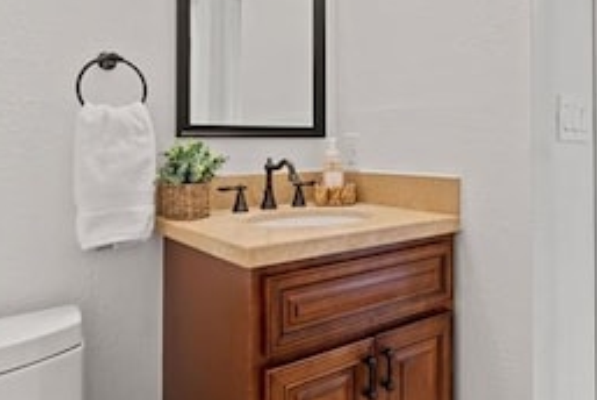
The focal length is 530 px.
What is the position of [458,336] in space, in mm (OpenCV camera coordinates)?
(473, 374, 1539)

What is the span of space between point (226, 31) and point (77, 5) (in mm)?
430

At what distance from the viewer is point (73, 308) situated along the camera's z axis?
1.50 metres

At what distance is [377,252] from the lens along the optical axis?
4.40 ft

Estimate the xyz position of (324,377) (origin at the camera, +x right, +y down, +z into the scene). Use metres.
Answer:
(0.08, 0.39, 1.28)

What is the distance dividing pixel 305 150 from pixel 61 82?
2.59 ft

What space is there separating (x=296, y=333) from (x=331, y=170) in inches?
27.2

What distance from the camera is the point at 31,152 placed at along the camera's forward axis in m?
1.46

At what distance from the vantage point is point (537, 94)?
1255mm

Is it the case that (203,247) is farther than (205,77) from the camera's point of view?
No

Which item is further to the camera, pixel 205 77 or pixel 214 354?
pixel 205 77

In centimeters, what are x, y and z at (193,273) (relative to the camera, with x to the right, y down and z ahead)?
(-24, 17, 146)

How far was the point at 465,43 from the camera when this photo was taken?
141 centimetres

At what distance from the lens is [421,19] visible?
5.08 ft

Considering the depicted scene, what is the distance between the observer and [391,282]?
4.53 ft

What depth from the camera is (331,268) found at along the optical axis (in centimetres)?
126

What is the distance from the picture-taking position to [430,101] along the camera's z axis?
155 cm

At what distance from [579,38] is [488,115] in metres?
0.37

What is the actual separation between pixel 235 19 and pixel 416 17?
59 cm

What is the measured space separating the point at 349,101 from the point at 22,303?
3.66 feet

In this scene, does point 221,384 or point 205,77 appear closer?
point 221,384
